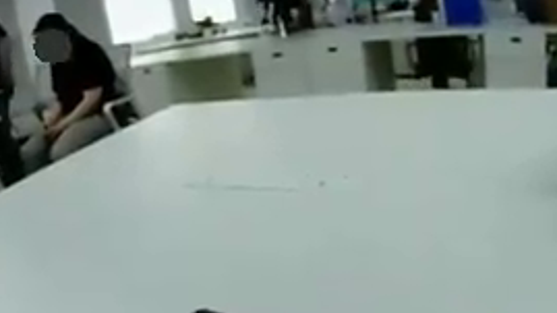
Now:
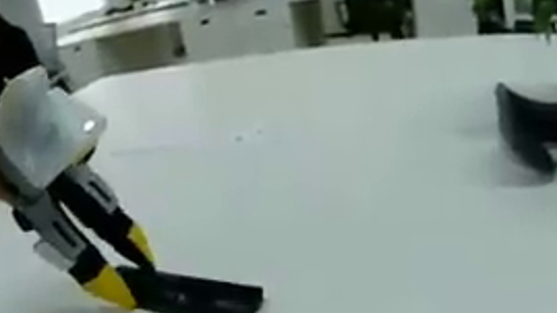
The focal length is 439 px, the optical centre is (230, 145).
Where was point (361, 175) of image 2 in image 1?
[447, 231]
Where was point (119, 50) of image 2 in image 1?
[189, 76]
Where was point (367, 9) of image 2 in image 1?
[437, 52]
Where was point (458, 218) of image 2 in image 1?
[543, 283]
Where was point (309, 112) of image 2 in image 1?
[392, 161]
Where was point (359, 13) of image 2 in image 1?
[428, 55]
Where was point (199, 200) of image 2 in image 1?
[282, 245]
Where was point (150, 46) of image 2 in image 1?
[220, 74]
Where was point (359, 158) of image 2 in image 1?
[445, 214]
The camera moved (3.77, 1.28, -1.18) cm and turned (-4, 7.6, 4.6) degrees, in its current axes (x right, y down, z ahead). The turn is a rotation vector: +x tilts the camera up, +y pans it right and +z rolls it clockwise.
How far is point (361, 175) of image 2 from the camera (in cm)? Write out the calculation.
In image 1: (447, 231)
Lens distortion: too large to triangulate
Estimated depth ≈ 48.1 cm
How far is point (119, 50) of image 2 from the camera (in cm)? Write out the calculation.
In image 1: (189, 76)
Lens distortion: small
With the camera's turn undone = (189, 76) rotated by (4, -7.6, -4.6) degrees = (121, 48)
Shift in x = 121 − 119 = 2 px, too small to triangulate
Estimated depth ≈ 292.7 cm
